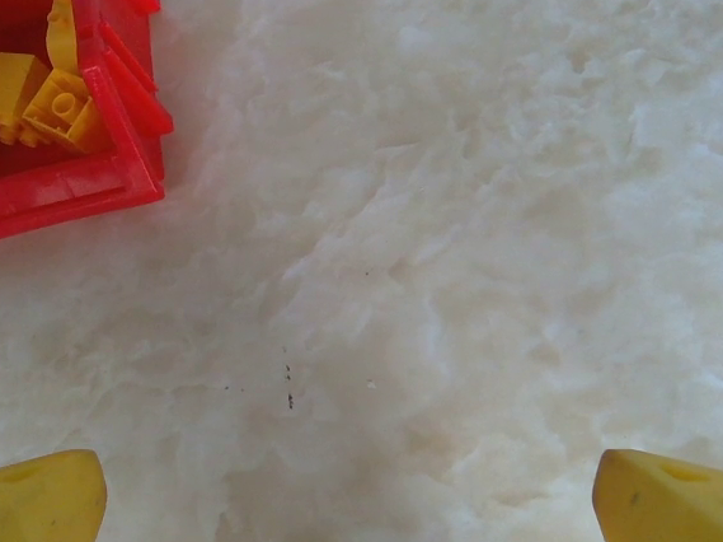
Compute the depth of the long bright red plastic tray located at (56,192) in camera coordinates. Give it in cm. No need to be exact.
24 cm

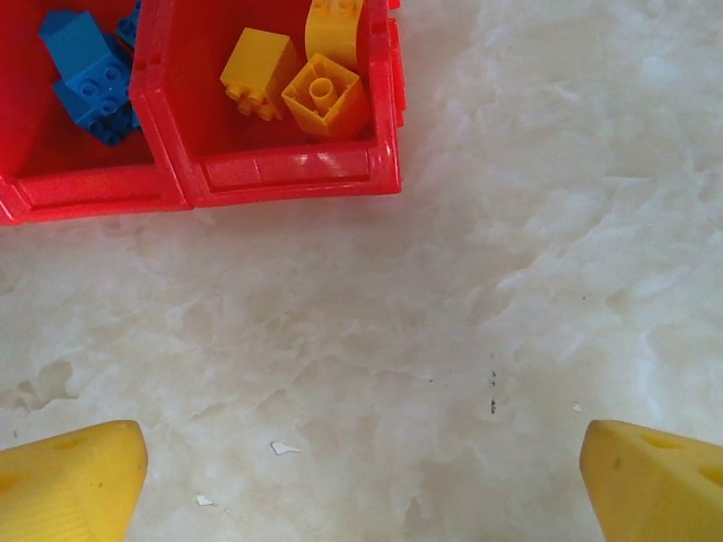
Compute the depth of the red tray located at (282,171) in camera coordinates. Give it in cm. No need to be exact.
24 cm

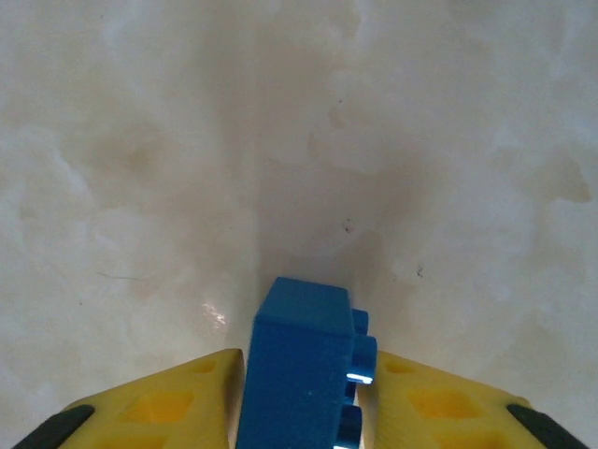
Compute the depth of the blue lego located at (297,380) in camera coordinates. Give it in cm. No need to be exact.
7 cm

